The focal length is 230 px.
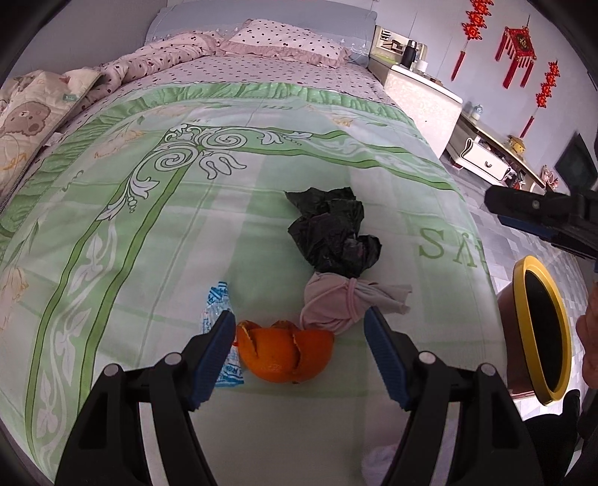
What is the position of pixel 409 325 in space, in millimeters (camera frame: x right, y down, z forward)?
(100, 64, 185)

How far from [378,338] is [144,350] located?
168 millimetres

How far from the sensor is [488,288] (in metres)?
0.225

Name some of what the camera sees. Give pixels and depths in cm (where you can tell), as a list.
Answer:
- crumpled black bag [333, 232]: 17.6 cm
- green bedspread [262, 180]: 27.5 cm
- low cabinet [493, 157]
- clear blue-printed wrapper [215, 306]
- yellow-rimmed bin [542, 329]
- knotted pink bag [336, 305]: 15.3 cm

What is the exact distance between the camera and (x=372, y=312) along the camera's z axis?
0.347 ft

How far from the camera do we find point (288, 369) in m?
0.127

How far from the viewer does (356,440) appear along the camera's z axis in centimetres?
12.5

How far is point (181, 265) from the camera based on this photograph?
19.0cm

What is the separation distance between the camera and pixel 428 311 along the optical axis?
0.636ft

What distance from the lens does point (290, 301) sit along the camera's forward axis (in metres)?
0.187

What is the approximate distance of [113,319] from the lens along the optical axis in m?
0.146

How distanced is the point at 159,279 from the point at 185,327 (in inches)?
2.12

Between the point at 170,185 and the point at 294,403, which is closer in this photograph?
the point at 294,403

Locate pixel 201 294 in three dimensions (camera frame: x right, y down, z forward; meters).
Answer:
(-0.081, 0.033, 0.178)

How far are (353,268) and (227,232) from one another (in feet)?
0.411

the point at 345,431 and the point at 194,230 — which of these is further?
the point at 194,230

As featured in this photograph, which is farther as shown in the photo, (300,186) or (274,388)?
(300,186)

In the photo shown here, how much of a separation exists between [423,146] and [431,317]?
16.11 inches
